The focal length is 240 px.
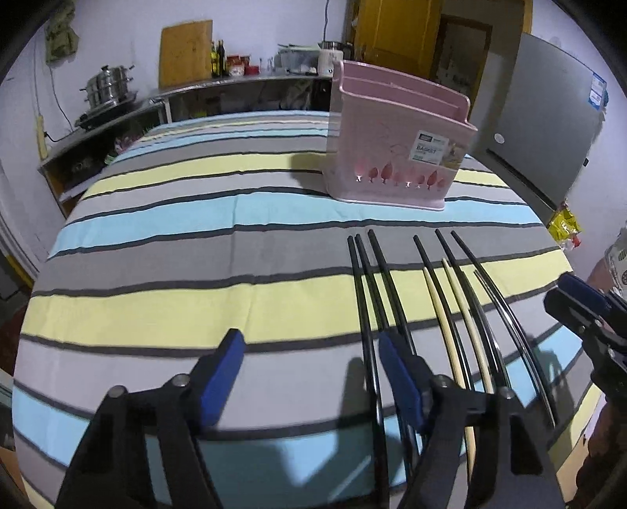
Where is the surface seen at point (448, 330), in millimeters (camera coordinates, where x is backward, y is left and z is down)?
(-151, -100, 45)

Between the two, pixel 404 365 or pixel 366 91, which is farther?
pixel 366 91

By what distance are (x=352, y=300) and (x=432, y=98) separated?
0.228m

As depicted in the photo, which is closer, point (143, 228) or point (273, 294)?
point (273, 294)

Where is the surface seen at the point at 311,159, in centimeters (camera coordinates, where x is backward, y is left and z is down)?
(-28.8, -0.1, -14.1)

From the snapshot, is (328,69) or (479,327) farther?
(328,69)

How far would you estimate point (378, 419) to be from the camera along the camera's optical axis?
114 mm

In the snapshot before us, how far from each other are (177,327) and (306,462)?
0.113m

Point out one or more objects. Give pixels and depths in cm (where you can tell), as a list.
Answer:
- low counter [118,118]
- wooden cutting board [184,53]
- striped tablecloth [196,243]: 18.3 cm
- steel steamer pot [108,84]
- pink basket [392,145]: 19.2 cm

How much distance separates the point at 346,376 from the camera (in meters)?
0.130

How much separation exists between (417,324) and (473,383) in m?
0.064

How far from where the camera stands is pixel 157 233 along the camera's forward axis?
0.608 feet

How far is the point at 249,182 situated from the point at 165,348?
185 mm

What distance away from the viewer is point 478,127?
1.967 metres

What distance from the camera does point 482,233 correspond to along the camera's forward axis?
230 millimetres

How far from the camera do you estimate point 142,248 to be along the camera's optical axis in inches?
6.85

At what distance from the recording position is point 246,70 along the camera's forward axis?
104.6 cm

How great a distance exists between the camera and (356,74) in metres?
0.201
